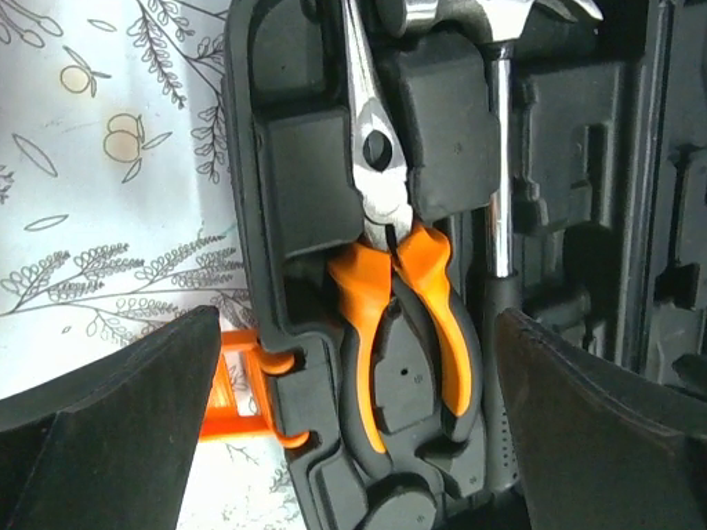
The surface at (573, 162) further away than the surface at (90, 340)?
Yes
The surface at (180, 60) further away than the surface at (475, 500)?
No
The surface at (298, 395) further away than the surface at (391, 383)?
No
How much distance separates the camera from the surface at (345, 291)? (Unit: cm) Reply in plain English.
Its depth is about 17.0 centimetres.
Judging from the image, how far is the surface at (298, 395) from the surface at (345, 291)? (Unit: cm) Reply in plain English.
3.4 centimetres
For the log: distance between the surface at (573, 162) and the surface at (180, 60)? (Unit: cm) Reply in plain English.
I get 13.7 centimetres.
